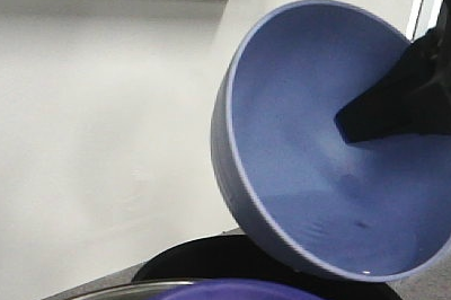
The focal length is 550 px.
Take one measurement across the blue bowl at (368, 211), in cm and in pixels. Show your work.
Actual size ≈ 14.0 cm
Edge pixels: (258, 22), (406, 274)
Size in pixels = √((406 − 258)² + (274 − 22)²) = 292 px
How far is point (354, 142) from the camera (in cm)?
33.6
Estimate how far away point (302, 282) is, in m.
0.415
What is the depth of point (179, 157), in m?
0.574
